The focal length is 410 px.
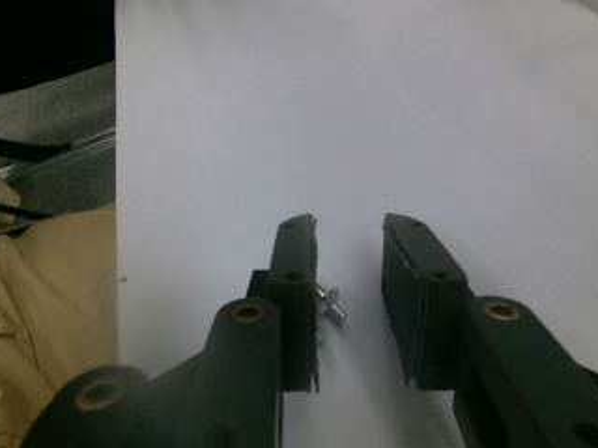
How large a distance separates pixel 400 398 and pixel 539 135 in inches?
3.94

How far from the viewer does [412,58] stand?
17.1cm

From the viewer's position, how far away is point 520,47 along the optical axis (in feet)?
0.533

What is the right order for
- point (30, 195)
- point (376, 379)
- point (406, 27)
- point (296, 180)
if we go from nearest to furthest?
point (376, 379) < point (296, 180) < point (406, 27) < point (30, 195)

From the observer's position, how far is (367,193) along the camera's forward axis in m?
0.137

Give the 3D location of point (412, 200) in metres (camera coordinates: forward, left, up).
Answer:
(0.132, -0.037, 0.008)

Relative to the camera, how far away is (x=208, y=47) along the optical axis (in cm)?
20.8

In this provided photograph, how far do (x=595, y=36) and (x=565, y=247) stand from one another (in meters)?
0.103

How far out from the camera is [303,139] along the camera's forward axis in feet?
0.518

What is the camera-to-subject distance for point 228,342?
63 millimetres

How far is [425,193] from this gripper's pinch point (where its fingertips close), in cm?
3.9

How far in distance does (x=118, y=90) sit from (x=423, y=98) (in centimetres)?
14.7

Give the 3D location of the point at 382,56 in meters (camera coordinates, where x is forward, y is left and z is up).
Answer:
(0.176, -0.037, 0.073)

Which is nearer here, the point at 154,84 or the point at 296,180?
the point at 296,180

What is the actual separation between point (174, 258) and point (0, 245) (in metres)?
0.219

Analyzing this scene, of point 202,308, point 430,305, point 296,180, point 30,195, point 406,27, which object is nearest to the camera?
point 430,305

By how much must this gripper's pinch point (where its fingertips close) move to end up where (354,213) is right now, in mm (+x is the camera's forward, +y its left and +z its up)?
(22, -6, 10)

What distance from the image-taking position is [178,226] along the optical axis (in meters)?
0.147

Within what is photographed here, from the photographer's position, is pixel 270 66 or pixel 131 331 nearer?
pixel 131 331

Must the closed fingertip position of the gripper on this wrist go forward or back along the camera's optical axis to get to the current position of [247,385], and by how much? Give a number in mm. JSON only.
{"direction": "back", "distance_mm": 57}

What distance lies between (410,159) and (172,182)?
0.090 meters

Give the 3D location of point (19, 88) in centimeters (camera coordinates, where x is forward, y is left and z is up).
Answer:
(127.3, 86.1, 41.9)

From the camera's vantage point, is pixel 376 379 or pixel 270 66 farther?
pixel 270 66

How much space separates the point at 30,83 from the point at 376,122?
145.2 cm

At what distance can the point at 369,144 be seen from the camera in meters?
0.150

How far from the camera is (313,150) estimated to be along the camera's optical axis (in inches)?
6.06

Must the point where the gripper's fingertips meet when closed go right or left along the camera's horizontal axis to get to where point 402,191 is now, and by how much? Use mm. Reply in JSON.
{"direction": "right", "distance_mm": 22}
